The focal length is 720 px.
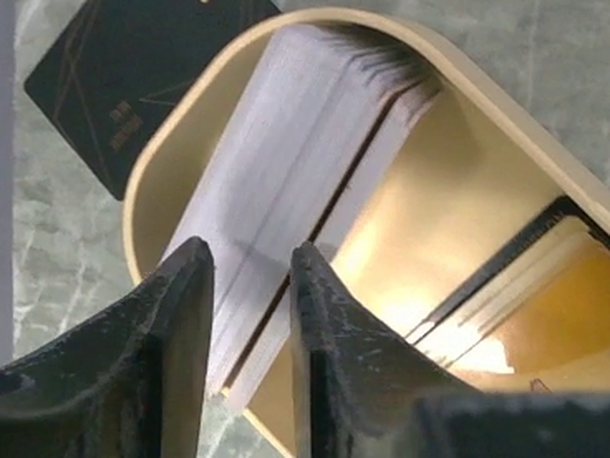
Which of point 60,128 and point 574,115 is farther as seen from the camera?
point 60,128

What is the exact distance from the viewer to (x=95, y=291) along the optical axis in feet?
0.831

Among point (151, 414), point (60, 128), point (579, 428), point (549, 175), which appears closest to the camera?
point (579, 428)

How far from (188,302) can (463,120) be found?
0.101 meters

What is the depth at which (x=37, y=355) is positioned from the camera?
0.290 ft

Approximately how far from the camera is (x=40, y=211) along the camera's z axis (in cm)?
25.2

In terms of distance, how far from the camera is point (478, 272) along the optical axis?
0.199 meters

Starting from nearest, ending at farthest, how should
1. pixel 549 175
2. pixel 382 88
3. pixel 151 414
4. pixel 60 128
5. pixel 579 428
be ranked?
pixel 579 428
pixel 151 414
pixel 382 88
pixel 549 175
pixel 60 128

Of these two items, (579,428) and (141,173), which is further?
(141,173)

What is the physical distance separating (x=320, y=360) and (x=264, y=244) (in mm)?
67

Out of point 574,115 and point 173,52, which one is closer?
point 574,115

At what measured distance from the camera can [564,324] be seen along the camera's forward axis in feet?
0.620

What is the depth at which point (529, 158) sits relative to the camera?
0.187 m

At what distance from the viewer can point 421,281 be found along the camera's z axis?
20.7 cm

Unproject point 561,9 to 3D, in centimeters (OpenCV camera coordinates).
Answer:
(6.5, -5.6, 18.0)

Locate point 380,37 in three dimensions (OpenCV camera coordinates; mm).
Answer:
(17, -43, 159)

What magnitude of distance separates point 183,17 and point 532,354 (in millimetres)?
139

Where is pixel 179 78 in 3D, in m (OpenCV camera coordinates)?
(-0.039, -0.047, 0.219)

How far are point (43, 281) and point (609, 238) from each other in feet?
0.619

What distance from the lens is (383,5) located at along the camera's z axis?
0.194 m

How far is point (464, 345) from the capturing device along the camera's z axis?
20.2cm

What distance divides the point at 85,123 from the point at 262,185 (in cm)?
10.9

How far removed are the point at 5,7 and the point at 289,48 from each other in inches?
5.55
